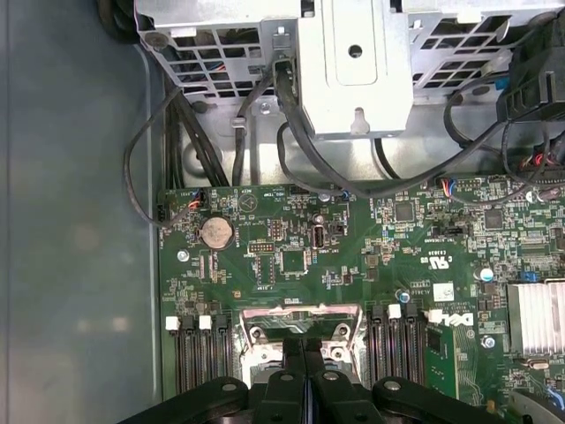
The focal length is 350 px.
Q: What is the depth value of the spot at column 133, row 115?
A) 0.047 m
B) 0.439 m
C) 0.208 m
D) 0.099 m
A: C
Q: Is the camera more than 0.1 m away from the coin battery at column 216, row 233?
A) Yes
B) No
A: A
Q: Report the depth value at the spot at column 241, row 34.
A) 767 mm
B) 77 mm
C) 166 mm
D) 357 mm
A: C
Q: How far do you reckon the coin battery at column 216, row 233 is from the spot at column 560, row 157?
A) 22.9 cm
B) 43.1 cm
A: A
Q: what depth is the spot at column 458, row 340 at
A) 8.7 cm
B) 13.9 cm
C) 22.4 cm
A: C
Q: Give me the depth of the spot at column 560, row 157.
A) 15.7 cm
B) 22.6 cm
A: B
